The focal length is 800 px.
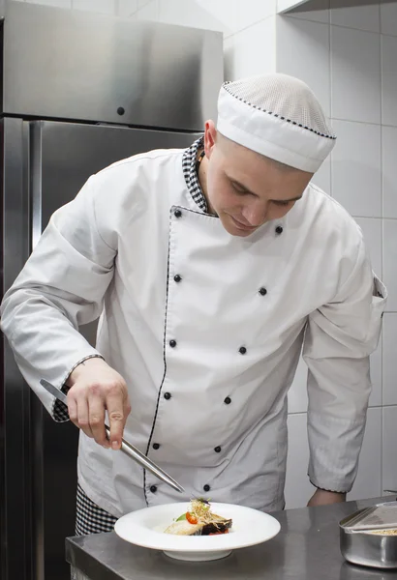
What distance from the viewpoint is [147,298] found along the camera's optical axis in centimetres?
159

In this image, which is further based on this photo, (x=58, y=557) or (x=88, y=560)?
(x=58, y=557)

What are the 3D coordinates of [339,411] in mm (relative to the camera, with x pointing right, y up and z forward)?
(308, -265, 1737)

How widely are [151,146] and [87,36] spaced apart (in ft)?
1.23

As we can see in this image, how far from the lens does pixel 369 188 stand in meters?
2.52

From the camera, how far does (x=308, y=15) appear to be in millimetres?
2410

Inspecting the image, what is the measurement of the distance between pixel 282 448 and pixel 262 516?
1.47ft

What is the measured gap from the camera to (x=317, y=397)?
1780 millimetres

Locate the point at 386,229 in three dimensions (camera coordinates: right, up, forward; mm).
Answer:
(605, 194, 2555)

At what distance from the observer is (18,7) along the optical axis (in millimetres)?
2268

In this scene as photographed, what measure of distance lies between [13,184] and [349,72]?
1.09m

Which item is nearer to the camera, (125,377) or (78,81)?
(125,377)

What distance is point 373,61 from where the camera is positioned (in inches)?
100.0

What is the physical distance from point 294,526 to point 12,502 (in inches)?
48.9

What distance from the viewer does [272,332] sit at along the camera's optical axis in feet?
5.29

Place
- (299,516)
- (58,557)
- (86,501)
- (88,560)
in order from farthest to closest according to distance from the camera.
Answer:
(58,557) → (86,501) → (299,516) → (88,560)

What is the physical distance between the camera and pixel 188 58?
2.54 m

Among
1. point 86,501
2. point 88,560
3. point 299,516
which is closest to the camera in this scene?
point 88,560

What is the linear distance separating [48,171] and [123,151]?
9.6 inches

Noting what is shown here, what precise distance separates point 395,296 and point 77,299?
4.29 feet

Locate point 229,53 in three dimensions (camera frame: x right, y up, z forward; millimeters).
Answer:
(104, 782, 2625)

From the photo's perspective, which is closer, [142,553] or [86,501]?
[142,553]

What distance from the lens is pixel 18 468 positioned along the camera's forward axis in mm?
2350
